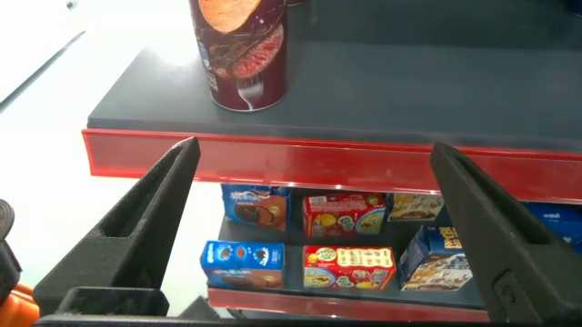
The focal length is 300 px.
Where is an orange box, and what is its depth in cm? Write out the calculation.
Position in the image: (344, 267)
Endpoints: (303, 266), (394, 268)
Size in pixels = √((394 - 303)² + (268 - 266)²) = 91 px
Real size ≈ 14.5 cm
Distance = focal length · real size / size in pixels = 300 · 14.5 / 91 = 47.8 cm
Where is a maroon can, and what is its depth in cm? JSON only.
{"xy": [239, 25], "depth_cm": 18.8}
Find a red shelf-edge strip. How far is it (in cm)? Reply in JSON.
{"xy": [366, 166], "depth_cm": 22.5}
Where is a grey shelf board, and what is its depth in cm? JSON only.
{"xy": [453, 72], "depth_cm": 26.9}
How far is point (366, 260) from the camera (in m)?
0.476
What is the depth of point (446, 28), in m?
0.323
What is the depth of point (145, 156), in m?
0.234
